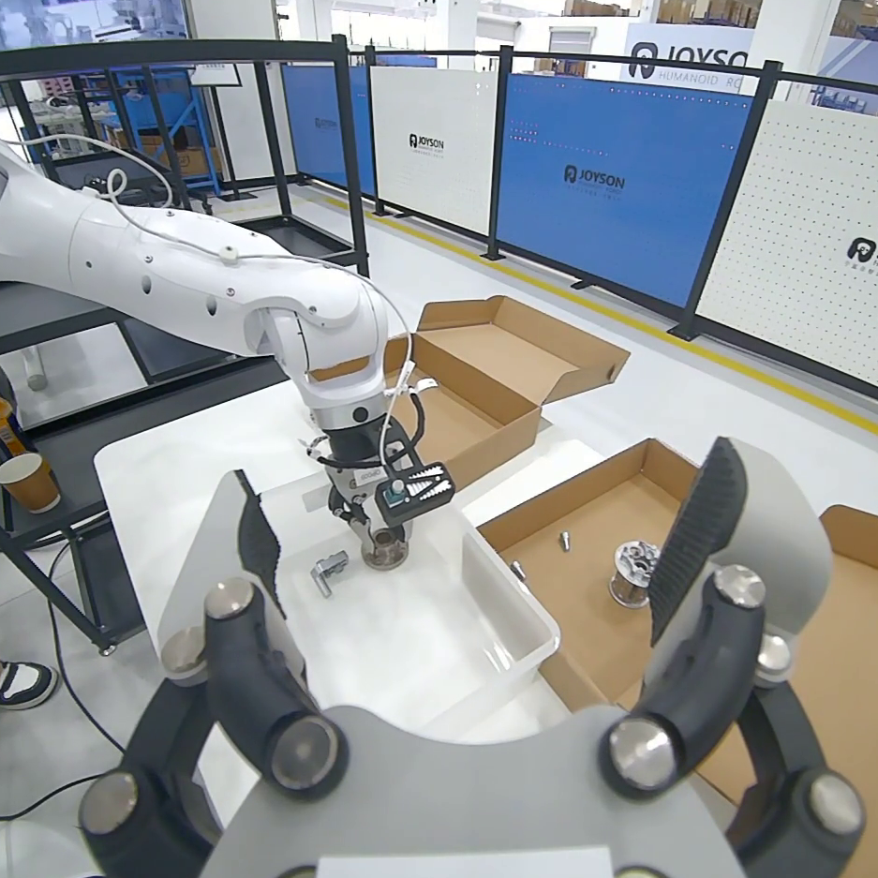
Because of the cup, which side of the frame is the safe lane, right or left?
A: left B: right
B: right
On which side should I place a label so it stays clear of the cup, right or left?
A: left B: right
B: right
